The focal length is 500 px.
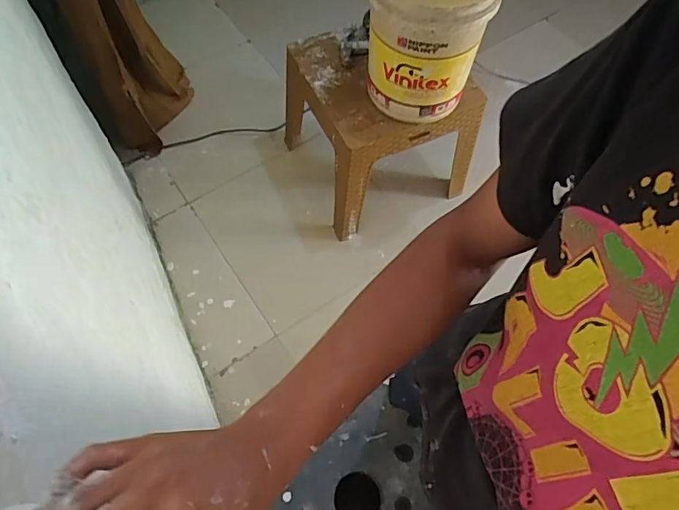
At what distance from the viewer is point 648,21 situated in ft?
0.795

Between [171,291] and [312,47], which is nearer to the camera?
[312,47]

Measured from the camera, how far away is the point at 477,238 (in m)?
0.410

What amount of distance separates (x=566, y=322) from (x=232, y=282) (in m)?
1.446

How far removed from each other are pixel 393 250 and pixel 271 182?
513 mm

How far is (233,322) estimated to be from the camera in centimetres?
160.9

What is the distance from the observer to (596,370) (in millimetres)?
265

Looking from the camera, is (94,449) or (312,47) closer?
(94,449)

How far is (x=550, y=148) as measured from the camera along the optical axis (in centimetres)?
31.5

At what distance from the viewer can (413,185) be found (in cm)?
176.9

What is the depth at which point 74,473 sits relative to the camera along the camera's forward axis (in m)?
0.302

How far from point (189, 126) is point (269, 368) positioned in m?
0.950

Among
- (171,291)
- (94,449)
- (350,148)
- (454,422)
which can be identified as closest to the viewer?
(94,449)

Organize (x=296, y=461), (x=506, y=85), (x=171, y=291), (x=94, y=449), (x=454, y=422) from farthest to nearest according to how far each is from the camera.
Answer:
(x=506, y=85), (x=171, y=291), (x=454, y=422), (x=296, y=461), (x=94, y=449)

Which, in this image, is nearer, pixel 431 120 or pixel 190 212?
pixel 431 120

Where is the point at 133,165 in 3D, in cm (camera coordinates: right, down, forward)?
(-71.7, -31.2, 174.6)

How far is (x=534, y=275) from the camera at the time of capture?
33.4 centimetres

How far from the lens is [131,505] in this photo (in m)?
0.283

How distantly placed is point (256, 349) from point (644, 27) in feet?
4.770

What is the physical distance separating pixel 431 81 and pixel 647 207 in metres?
1.110

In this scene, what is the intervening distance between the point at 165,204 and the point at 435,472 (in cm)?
146.5

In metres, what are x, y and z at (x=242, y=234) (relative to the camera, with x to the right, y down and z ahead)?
(-0.337, -0.072, 1.729)

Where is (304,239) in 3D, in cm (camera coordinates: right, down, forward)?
(-12.0, -5.4, 173.2)
